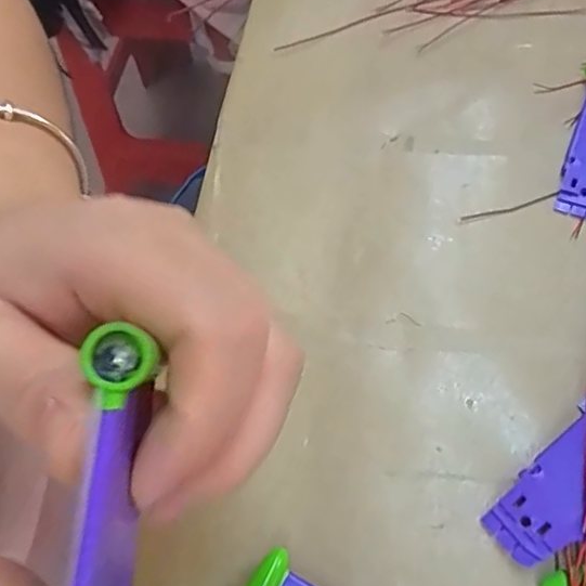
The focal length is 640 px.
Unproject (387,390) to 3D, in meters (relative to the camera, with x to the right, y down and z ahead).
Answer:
(0.037, 0.038, 0.253)

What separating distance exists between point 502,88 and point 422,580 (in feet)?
0.77

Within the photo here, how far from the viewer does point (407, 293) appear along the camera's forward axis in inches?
10.73

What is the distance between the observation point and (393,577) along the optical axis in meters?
0.23

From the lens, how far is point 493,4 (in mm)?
344

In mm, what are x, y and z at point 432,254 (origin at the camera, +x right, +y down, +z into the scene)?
(62, -17, 279)

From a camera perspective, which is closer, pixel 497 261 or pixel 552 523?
pixel 552 523

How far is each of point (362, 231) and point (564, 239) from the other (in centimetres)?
9.0

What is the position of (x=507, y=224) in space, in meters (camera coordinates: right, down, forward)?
(0.097, -0.031, 0.282)

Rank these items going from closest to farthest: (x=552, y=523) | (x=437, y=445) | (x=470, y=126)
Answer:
(x=552, y=523) → (x=437, y=445) → (x=470, y=126)

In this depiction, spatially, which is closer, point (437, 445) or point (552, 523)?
point (552, 523)

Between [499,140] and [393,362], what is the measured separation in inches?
5.00

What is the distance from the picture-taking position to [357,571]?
227mm

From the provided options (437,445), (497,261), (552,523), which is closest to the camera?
(552,523)

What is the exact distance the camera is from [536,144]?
0.30 meters

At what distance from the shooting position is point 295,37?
0.35 metres

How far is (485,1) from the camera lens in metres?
0.34

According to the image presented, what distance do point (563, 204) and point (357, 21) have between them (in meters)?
0.16

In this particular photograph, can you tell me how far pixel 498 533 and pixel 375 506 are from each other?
44 mm

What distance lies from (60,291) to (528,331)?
7.31 inches

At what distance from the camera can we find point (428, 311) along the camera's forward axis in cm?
26.7

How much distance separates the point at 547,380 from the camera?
24.8 centimetres
